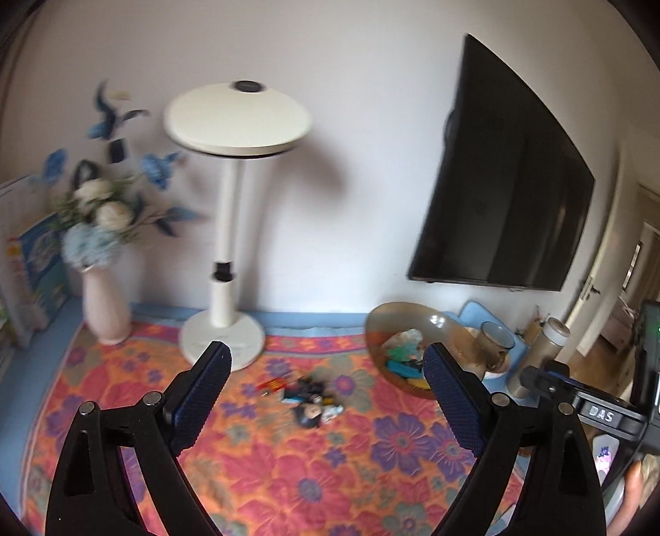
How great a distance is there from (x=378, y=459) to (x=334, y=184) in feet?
1.567

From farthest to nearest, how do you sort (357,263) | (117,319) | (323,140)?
(357,263) → (323,140) → (117,319)

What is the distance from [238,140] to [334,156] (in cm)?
29.3

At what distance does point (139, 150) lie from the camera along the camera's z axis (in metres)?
0.340

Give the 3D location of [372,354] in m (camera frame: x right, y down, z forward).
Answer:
(0.073, 0.146, 0.422)

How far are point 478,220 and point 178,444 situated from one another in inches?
23.53

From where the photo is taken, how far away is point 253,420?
31.6 cm

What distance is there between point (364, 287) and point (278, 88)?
47.1 centimetres

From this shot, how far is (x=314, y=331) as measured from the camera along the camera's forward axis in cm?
52.0

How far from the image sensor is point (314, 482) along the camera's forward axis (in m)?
0.249

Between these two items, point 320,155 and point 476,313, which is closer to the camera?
point 320,155

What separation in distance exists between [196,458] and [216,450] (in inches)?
1.26

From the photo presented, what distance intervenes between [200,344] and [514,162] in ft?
2.480

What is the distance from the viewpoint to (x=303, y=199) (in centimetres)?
48.4

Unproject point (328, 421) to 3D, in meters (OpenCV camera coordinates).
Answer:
(-0.001, 0.231, 0.345)

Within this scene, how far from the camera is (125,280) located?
43.7cm

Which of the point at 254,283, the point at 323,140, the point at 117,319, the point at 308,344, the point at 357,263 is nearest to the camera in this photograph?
the point at 117,319

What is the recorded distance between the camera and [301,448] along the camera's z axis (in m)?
0.293

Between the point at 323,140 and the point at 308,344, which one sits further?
the point at 308,344

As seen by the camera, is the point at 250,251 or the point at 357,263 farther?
the point at 357,263

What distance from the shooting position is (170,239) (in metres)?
0.436

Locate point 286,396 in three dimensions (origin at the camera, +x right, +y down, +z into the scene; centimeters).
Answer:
(-6.6, 19.8, 36.6)

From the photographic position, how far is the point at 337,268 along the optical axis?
576 mm
